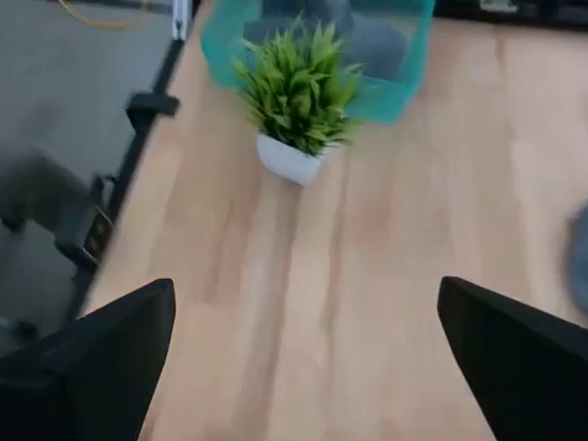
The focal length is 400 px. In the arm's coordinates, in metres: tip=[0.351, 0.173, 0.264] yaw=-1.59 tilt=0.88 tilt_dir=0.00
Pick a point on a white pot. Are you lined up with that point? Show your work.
White pot: at (290, 160)
Where the gripper would land, going straight down: (285, 401)
Gap right in the picture ~ 0.008 m
Gap up in the picture ~ 0.218 m
Picture right, in the arm's axes = (cos(yaw), sin(yaw)) = (cos(-1.59), sin(-1.59)) = (-0.019, -1.000)
Picture up, in the arm's axes = (-sin(yaw), cos(yaw)) = (1.000, -0.019)
Move = gap right * picture right + gap up * picture up = 0.008 * (-0.019, -1.000) + 0.218 * (1.000, -0.019) = (0.218, -0.012) m
New position = tip + move = (0.351, 0.173) + (0.218, -0.012) = (0.569, 0.161) m
Length of the move = sqrt(0.218**2 + (-0.012)**2) = 0.218 m
Lined up (within 0.02 m)? 0.218 >= 0.02, so no
